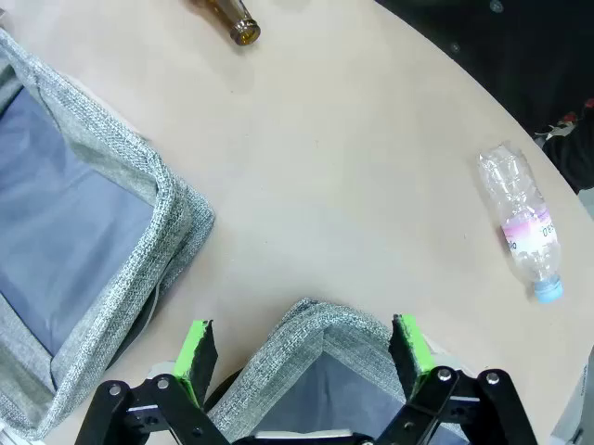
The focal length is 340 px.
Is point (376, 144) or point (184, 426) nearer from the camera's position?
point (184, 426)

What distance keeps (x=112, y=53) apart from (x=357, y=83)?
0.254 m

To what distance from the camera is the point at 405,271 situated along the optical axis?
0.282 m

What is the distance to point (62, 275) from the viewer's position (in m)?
0.231

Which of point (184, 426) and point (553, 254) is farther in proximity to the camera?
point (553, 254)

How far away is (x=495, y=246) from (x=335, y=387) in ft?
0.696

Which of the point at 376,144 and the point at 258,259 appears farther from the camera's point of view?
the point at 376,144

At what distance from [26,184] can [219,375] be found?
24.7cm

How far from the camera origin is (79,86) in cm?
26.0

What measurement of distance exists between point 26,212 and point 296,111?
0.268 m

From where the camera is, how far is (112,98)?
26.6 centimetres

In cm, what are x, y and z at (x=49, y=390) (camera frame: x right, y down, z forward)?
(-20.2, 13.1, 19.6)

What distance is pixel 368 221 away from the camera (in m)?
0.284

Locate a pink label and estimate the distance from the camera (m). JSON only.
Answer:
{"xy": [522, 227], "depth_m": 0.269}

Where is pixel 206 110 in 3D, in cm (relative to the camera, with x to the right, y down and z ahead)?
(-8.0, -10.7, 27.8)

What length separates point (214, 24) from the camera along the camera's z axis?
29.3 centimetres

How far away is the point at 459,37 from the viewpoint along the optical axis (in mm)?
318

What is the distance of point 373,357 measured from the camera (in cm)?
25.4
